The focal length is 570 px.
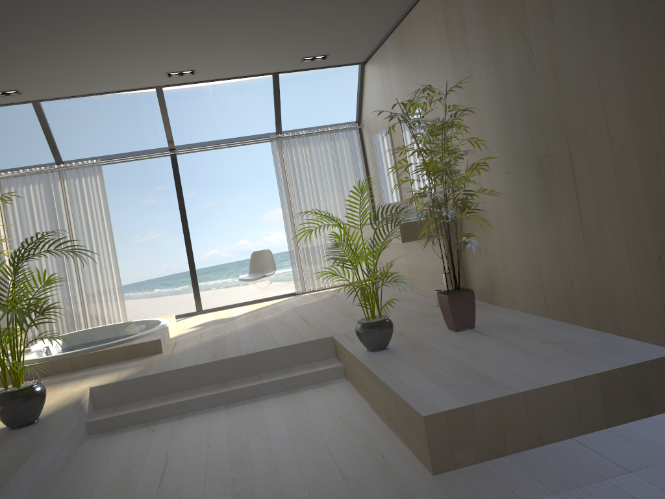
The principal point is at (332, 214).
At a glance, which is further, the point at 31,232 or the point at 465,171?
the point at 31,232

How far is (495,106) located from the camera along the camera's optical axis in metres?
4.18

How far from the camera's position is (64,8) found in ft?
13.7

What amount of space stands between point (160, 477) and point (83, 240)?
15.1ft

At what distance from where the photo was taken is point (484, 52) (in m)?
4.19

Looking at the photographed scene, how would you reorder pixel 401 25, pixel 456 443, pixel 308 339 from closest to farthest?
pixel 456 443 → pixel 308 339 → pixel 401 25

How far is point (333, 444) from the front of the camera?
306cm

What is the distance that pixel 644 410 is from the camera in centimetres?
274

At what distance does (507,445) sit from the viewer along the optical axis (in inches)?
102

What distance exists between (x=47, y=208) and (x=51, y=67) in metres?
2.14

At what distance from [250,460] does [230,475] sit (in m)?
0.16

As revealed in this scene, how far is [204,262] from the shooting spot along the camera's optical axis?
1731 centimetres

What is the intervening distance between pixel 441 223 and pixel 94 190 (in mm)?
4285

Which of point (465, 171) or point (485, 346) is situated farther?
point (465, 171)

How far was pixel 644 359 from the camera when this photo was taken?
2775 millimetres

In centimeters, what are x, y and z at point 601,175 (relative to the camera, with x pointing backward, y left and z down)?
(-317, -148, -22)

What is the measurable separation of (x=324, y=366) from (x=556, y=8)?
9.47ft

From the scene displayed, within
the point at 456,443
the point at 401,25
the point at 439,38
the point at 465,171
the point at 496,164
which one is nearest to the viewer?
the point at 456,443

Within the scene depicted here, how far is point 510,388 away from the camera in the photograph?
2688 millimetres

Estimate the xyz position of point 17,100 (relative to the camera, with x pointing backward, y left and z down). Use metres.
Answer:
(-6.24, 3.42, -1.24)

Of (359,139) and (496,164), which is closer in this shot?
(496,164)

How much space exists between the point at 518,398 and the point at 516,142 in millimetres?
1948

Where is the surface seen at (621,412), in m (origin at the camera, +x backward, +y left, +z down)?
(-2.72, -1.36, 0.93)
